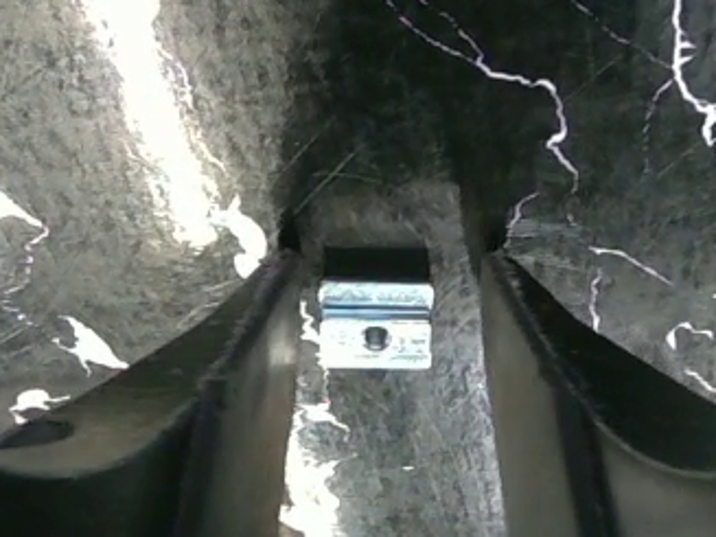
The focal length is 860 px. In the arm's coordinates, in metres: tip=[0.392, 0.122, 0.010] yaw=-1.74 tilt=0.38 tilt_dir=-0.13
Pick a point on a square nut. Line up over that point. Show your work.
Square nut: pixel (377, 323)
Where the gripper would land: (388, 274)
Error right in the picture ~ -0.002 m
Error up in the picture ~ -0.006 m
Picture right, in the arm's axes = (cos(yaw), sin(yaw)) = (cos(-1.74), sin(-1.74)) = (-0.168, -0.986)
Picture up, in the arm's axes = (-sin(yaw), cos(yaw)) = (0.986, -0.168)
Move = error right * picture right + error up * picture up = -0.002 * (-0.168, -0.986) + (-0.006) * (0.986, -0.168) = (-0.006, 0.003) m
New position = tip + move = (0.392, 0.122) + (-0.006, 0.003) = (0.386, 0.125) m
Length of the move = sqrt((-0.006)**2 + 0.003**2) = 0.007 m
Lined up to begin with (within 0.02 m)? 0.007 < 0.02, so yes
